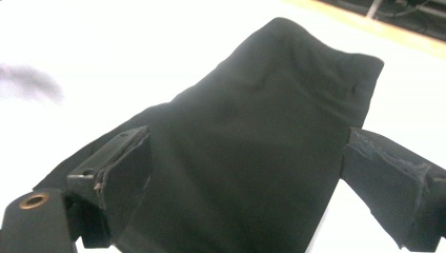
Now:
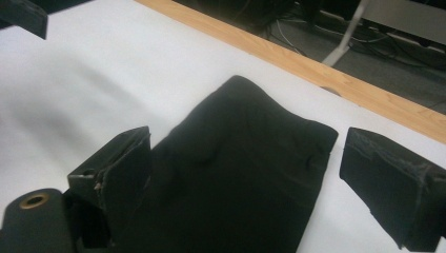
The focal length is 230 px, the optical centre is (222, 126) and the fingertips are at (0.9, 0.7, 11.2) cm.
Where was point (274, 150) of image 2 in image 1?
[319, 79]
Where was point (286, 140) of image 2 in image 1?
[331, 71]
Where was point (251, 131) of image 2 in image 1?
[296, 63]
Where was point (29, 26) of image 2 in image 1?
out of view
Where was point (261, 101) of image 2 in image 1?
[304, 38]
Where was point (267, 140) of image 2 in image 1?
[312, 71]
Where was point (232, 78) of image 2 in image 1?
[275, 20]
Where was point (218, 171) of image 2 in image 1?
[267, 95]
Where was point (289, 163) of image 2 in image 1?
[335, 90]
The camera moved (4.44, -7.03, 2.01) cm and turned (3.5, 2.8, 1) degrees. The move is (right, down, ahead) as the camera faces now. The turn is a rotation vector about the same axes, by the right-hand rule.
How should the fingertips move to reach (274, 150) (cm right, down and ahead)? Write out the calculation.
Same point in image 1: (319, 79)
Lens distortion: small
Without the rotation = (319, 79) rotated by (-3.5, -2.8, -1) degrees = (304, 93)
Parallax in y = 93 - 150 = -57 px
Pixels from centre = 93 - 126 = -33 px
Depth = (focal length * move down - pixels from centre * move ahead) / parallax = (230 * (-7.03) - (-33) * 2.01) / (-57) = (-1616.9 - (-66.33)) / (-57) = -1550.57 / (-57) = 27.2 cm
Right of the camera = (x - centre x) * depth / focal length = (274 - 222) * 27.2 / 230 = 6.1 cm
Down from the camera = (y - centre y) * depth / focal length = (150 - 126) * 27.2 / 230 = 2.8 cm
From the fingertips = (right, down, depth) - fingertips = (6.1, 2.8, 27.2) - (0.9, 0.7, 11.2) = (5.2, 2.1, 16.0) cm
Between the fingers? no
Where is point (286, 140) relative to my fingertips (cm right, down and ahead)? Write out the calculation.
Same point in image 1: (331, 71)
Lens distortion: small
Without the rotation = (331, 71) rotated by (-3.5, -2.8, -1) degrees = (315, 85)
Parallax in y = 85 - 140 = -55 px
Pixels from centre = 85 - 126 = -41 px
Depth = (focal length * move down - pixels from centre * move ahead) / parallax = (230 * (-7.03) - (-41) * 2.01) / (-55) = (-1616.9 - (-82.41)) / (-55) = -1534.49 / (-55) = 27.9 cm
Right of the camera = (x - centre x) * depth / focal length = (286 - 222) * 27.9 / 230 = 7.8 cm
Down from the camera = (y - centre y) * depth / focal length = (140 - 126) * 27.9 / 230 = 1.7 cm
From the fingertips = (right, down, depth) - fingertips = (7.8, 1.7, 27.9) - (0.9, 0.7, 11.2) = (6.9, 1.0, 16.7) cm
Between the fingers? no
